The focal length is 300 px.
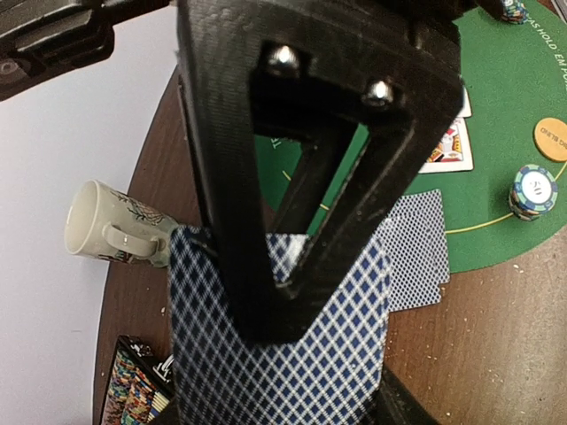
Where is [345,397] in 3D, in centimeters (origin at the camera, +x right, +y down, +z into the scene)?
(1.4, 4.7, 6.9)

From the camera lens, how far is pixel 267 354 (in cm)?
6.9

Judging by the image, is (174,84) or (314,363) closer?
(314,363)

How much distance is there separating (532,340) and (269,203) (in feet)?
0.991

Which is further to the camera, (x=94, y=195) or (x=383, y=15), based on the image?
(x=94, y=195)

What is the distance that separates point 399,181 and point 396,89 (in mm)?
21

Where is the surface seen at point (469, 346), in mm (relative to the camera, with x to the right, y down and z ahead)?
(152, 108, 209)

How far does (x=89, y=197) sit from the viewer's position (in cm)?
31.1

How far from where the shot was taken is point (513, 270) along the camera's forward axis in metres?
0.209

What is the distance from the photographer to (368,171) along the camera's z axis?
0.066 m

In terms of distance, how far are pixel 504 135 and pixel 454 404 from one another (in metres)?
0.258

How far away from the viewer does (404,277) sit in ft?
0.813

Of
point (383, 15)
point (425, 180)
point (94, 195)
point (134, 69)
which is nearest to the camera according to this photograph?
point (383, 15)

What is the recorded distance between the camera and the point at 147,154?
1.603 feet

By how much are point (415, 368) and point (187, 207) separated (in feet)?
1.124

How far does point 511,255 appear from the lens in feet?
0.695

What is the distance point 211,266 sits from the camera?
6.8 cm

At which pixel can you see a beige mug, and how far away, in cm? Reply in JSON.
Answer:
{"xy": [102, 222], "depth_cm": 27.0}
